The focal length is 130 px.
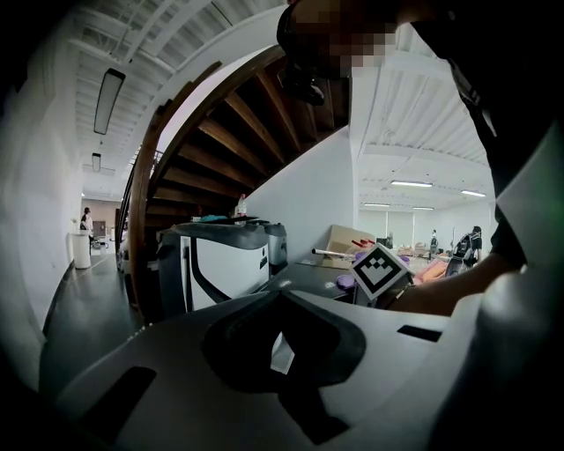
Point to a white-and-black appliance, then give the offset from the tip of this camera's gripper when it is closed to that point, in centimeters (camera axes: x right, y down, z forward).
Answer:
(221,256), offset (-26.8, 9.0, 47.0)

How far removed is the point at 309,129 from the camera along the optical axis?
1.32 m

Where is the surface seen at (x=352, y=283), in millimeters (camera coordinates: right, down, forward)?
(306, 235, 475)

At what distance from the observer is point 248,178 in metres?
1.71

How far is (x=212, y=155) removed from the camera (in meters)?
1.14

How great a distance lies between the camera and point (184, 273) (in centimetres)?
57.9

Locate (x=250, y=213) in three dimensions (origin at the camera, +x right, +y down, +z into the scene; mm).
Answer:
(-406, -182, 1958)

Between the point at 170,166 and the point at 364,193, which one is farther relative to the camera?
the point at 364,193

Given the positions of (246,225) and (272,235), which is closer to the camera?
(246,225)

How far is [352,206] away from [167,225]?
239.0 cm

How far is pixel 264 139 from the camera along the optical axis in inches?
46.48

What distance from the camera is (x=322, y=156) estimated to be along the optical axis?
160.0 centimetres

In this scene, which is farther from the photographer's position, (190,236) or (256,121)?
(256,121)

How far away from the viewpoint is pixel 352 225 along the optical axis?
1539mm

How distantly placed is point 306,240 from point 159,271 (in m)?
1.54

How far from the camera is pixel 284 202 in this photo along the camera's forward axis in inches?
70.41

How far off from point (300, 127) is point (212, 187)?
1239 millimetres

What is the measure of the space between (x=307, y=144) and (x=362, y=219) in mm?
4761
